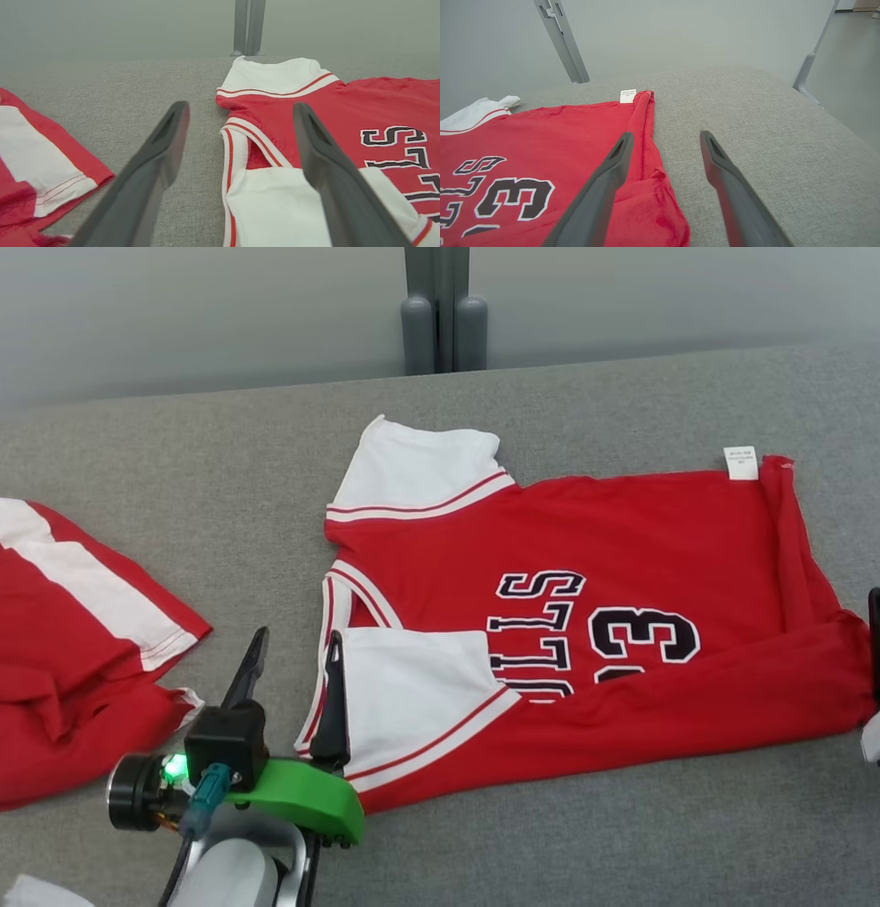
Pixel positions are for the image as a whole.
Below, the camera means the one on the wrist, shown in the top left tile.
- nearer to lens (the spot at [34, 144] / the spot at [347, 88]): the spot at [34, 144]
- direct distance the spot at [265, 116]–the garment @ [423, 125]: 17cm
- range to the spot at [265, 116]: 26cm
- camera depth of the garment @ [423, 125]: 27cm
